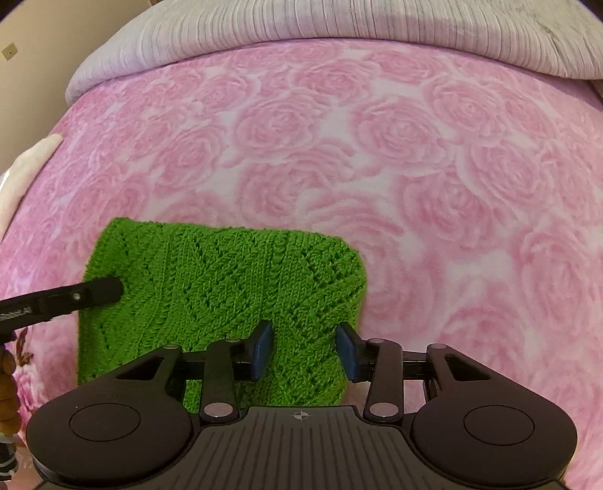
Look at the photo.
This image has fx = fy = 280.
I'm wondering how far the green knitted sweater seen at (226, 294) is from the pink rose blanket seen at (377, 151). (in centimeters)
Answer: 22.2 centimetres
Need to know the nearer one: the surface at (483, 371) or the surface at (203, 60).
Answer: the surface at (483, 371)
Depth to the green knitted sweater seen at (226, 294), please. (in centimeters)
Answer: 14.7 centimetres
